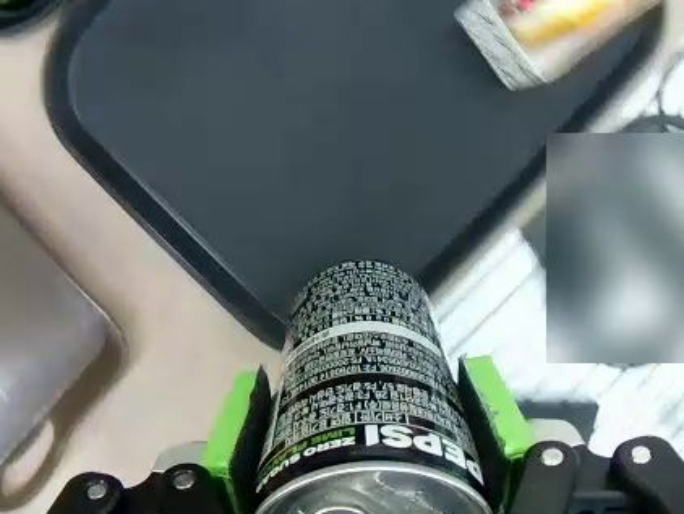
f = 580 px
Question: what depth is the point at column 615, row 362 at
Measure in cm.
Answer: 53.3 cm

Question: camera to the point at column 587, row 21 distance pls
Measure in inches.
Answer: 9.7 in

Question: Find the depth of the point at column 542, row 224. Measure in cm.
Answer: 50.4 cm

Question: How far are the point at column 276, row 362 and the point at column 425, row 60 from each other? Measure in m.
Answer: 0.204 m

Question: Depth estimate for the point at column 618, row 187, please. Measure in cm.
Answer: 49.1 cm

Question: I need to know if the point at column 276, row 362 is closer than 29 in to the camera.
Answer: yes

